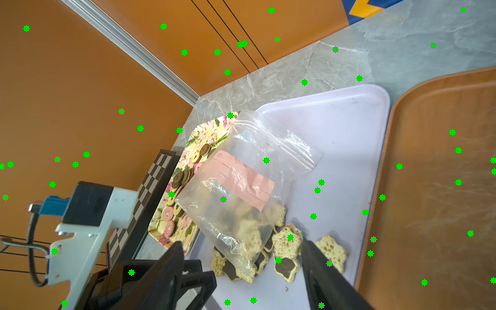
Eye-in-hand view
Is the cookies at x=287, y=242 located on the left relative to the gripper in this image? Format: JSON {"value": false}
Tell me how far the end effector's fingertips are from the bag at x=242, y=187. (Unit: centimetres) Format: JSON {"value_cm": 11.2}
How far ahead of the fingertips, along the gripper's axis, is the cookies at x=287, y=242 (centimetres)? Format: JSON {"value_cm": 6.1}
